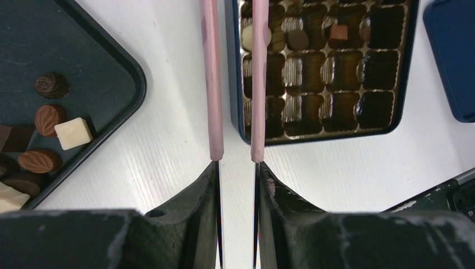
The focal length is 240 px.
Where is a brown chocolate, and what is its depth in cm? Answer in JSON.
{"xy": [51, 116], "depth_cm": 24.4}
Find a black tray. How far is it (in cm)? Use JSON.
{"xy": [55, 40], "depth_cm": 25.7}
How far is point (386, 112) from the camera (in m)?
0.264
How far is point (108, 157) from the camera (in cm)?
26.9
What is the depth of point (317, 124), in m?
0.264
